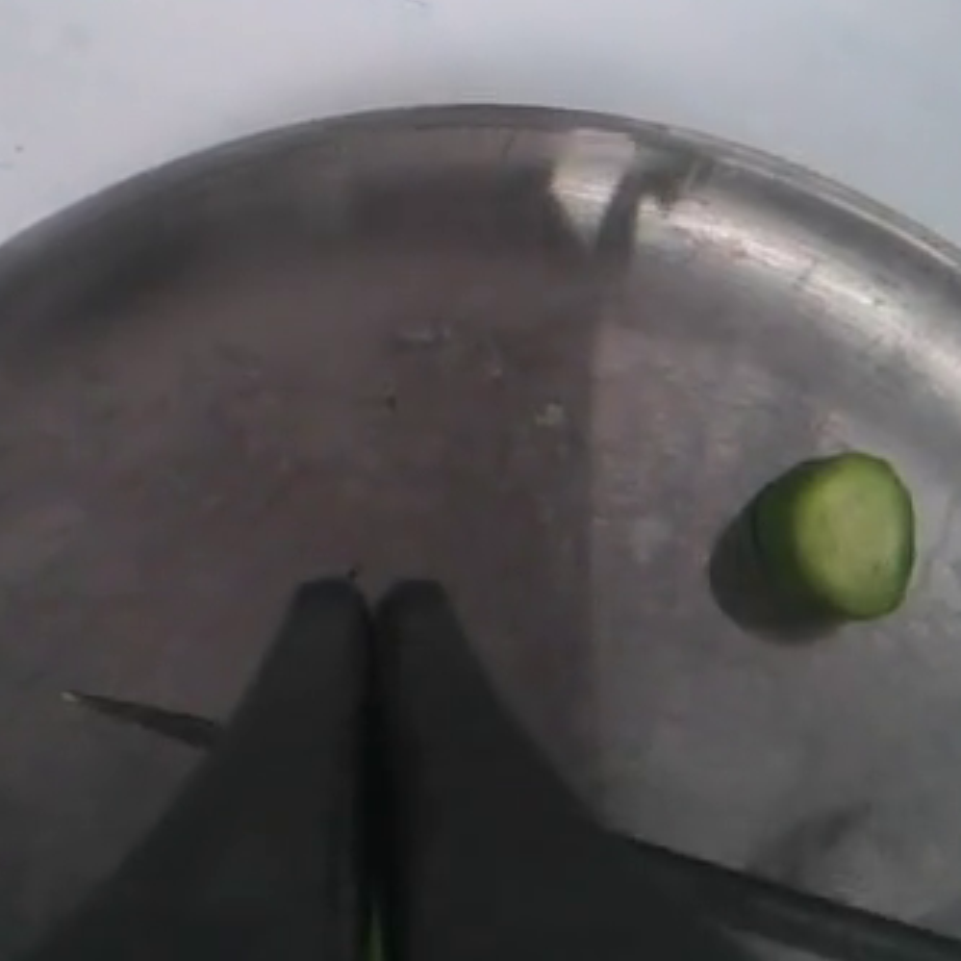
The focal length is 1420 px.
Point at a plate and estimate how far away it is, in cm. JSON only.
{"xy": [494, 350], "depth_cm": 22.0}
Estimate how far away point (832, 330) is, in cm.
22.7
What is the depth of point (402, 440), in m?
0.21
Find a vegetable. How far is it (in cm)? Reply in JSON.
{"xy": [835, 523], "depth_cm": 21.2}
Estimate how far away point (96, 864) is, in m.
0.18
